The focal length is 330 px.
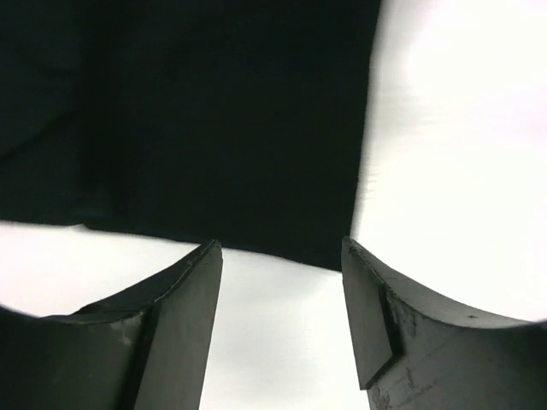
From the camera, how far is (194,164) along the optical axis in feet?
0.822

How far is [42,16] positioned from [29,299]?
23.1 cm

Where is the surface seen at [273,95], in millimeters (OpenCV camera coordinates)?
(-3, -79, 238)

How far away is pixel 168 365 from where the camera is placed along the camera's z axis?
0.270 feet

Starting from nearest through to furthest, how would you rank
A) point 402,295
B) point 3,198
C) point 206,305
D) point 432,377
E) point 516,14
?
1. point 432,377
2. point 402,295
3. point 206,305
4. point 516,14
5. point 3,198

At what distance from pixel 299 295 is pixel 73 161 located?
207mm

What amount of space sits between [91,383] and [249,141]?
0.203 meters

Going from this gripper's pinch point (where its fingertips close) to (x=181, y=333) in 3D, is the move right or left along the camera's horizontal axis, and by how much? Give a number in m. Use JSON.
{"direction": "left", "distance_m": 0.028}

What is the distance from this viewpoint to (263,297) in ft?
0.845

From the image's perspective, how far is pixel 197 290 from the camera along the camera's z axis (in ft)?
0.352

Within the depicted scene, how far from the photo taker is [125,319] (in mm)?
62

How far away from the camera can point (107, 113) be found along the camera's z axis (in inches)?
10.02

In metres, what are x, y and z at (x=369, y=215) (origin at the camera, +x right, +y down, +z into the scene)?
(0.066, 0.007, 0.240)

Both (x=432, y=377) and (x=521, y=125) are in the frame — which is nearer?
(x=432, y=377)

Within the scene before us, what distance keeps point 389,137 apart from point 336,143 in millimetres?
37

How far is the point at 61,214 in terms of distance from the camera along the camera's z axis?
26.8 cm

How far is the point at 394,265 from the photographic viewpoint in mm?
243

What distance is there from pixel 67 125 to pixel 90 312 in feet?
0.797

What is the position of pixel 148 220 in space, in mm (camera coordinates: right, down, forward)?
(-101, 12, 261)

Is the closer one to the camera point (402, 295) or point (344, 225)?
point (402, 295)

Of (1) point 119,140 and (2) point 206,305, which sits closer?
(2) point 206,305

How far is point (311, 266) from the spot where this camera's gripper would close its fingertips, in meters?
0.107

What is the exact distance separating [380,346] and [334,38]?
20.7 centimetres

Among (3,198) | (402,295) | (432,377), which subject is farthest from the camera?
(3,198)

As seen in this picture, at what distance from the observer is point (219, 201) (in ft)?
0.825

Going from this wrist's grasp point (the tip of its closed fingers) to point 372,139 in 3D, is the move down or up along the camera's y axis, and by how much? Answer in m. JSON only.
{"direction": "up", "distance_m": 0.066}

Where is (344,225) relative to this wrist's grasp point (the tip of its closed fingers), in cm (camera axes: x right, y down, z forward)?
(4.7, -0.4, 9.2)
